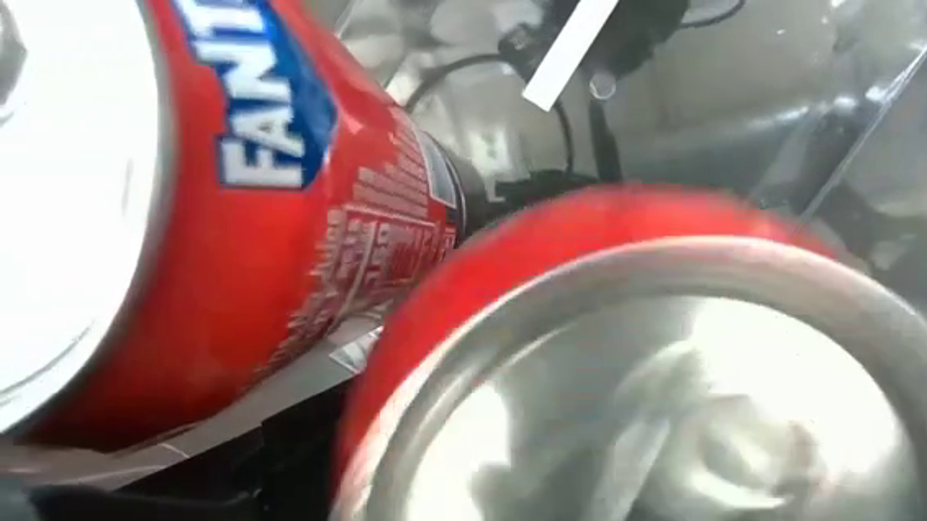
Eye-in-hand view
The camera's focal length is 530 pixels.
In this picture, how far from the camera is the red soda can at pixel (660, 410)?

about 0.060 m

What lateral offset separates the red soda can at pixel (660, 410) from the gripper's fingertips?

0.005 m right

